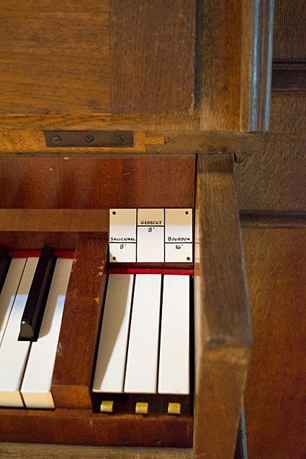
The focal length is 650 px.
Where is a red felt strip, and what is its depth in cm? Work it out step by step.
Location: (150, 271)
Endpoints: (109, 270), (193, 272)
Size in the image = √((193 − 109)² + (272 − 270)²) = 84 px
Actual size ≈ 7.3 cm
Distance = focal length × actual size / size in the image = 650 × 7.3 / 84 = 56.5 cm
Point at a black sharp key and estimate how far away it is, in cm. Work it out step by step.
Location: (37, 296)
Endpoints: (26, 340), (50, 248)
Size in the image = √((50 − 26)² + (340 − 248)²) = 95 px
Actual size ≈ 7.9 cm
Distance = focal length × actual size / size in the image = 650 × 7.9 / 95 = 54.1 cm
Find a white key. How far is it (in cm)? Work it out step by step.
Location: (47, 342)
Endpoints: (32, 406), (64, 258)
Size in the image = √((64 − 32)² + (406 − 258)²) = 151 px
Actual size ≈ 12.0 cm
Distance = focal length × actual size / size in the image = 650 × 12.0 / 151 = 51.7 cm
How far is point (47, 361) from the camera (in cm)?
51.1
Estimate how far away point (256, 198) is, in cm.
59.3
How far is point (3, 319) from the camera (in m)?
0.543
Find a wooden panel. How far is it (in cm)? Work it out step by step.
Location: (80, 326)
Endpoints: (68, 407), (93, 240)
Size in the image = √((93 − 68)² + (407 − 240)²) = 169 px
Actual size ≈ 13.2 cm
Distance = focal length × actual size / size in the image = 650 × 13.2 / 169 = 50.8 cm
